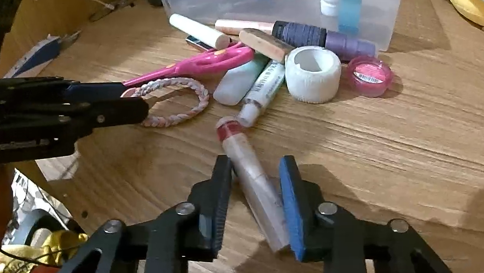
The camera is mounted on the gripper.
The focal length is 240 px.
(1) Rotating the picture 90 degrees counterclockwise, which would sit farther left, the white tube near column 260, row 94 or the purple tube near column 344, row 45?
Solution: the purple tube
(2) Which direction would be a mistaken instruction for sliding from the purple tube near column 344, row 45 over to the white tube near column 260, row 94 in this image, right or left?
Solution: right
